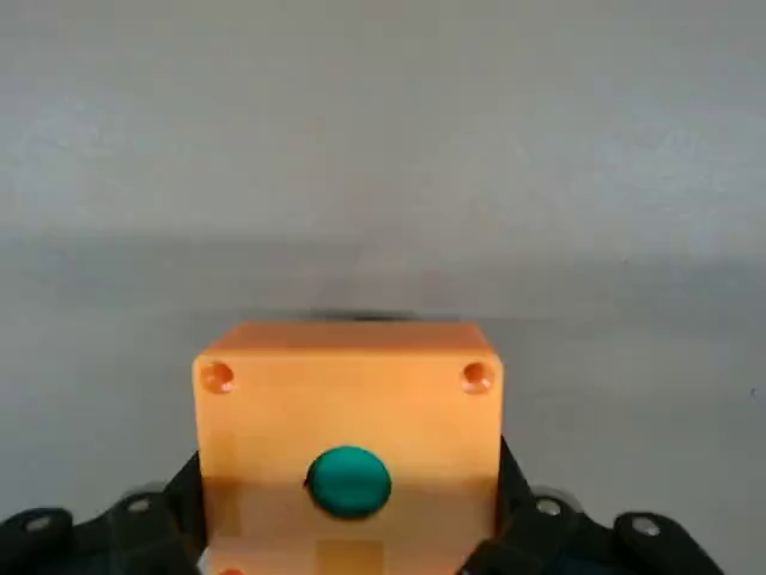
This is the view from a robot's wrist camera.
- I need the distance between the fingertips and the orange box at (x=347, y=407).
(1) 7.4 centimetres (2) 4.6 centimetres (3) 2.8 centimetres
- 2
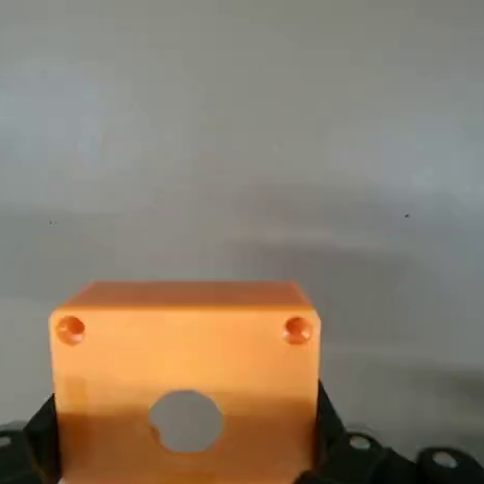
- I need the distance between the fingertips and the orange button box at (x=185, y=387).
(1) 4.1 centimetres (2) 9.0 centimetres
- 1
